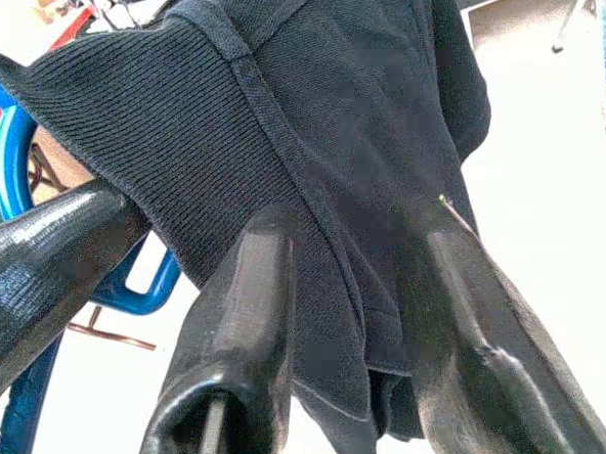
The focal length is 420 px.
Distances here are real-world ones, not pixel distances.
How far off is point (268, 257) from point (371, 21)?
12.4 centimetres

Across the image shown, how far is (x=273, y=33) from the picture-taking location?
123 mm

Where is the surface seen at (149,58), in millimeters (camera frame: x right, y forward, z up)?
(-36, 97, 40)

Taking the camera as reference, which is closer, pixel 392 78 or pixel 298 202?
pixel 298 202

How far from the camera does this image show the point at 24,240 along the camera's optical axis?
0.238 feet

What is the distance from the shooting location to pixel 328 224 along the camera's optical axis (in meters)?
0.122

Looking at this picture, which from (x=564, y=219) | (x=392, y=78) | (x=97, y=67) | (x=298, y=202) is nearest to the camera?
(x=97, y=67)

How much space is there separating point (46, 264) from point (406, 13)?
0.169 meters

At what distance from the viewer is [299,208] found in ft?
0.380

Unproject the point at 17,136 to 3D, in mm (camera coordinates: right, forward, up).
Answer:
(-62, 90, 20)

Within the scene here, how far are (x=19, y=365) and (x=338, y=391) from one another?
9.3 centimetres

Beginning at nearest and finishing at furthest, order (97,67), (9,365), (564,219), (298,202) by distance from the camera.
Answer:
(9,365)
(97,67)
(298,202)
(564,219)

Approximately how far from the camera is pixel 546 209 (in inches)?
35.73

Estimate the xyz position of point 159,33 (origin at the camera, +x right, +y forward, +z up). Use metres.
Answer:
(-0.034, 0.098, 0.046)

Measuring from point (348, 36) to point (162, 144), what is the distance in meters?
0.088

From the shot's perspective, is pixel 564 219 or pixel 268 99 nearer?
pixel 268 99

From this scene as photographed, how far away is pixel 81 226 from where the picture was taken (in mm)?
80

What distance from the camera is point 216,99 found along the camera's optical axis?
10.3cm

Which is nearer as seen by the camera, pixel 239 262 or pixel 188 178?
pixel 239 262

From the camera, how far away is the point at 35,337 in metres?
0.072

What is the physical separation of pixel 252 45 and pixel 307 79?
22 mm

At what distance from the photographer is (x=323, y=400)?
14.1cm
